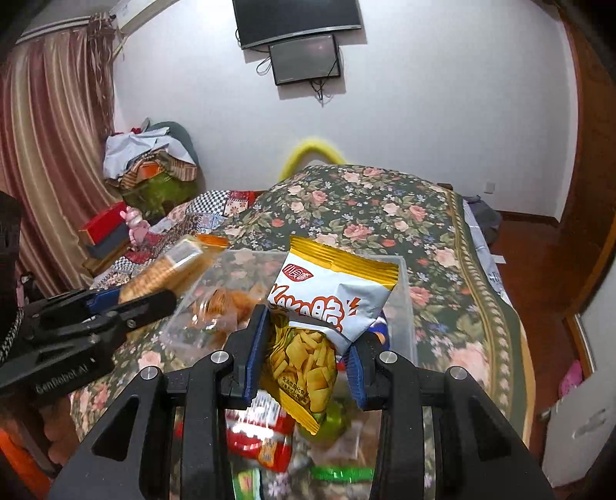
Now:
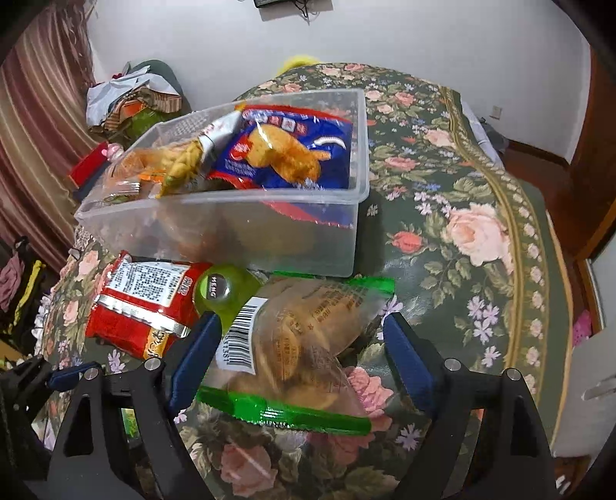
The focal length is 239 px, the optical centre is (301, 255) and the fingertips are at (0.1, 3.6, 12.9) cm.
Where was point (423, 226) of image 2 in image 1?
[434, 366]
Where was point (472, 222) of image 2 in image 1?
[466, 357]
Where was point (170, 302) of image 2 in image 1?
[275, 421]
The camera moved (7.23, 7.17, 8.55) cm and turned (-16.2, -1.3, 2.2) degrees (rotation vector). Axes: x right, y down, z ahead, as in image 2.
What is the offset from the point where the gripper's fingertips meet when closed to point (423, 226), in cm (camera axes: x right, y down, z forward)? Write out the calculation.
Match in image 1: (434, 366)
Lens distortion: too large to triangulate
Depth by eye ≈ 14.7 cm
Right of the camera ≈ 8.3 cm
Down from the camera ≈ -2.0 cm
Offset = (right, down, depth) - fingertips = (8.3, -2.0, 14.7) - (0.1, 3.6, 12.9) = (8.2, -5.6, 1.8) cm
Between the fingers? no
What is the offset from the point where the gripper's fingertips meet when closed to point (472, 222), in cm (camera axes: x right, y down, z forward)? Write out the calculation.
Match in image 1: (466, 357)
Lens distortion: too large to triangulate
Depth by eye ≈ 13.6 cm
Right of the camera ≈ 12.1 cm
Down from the camera ≈ -2.3 cm
Offset = (right, down, depth) - fingertips = (12.1, -2.3, 13.6) - (0.1, 3.6, 12.9) = (12.0, -5.9, 0.7) cm
Between the fingers? no
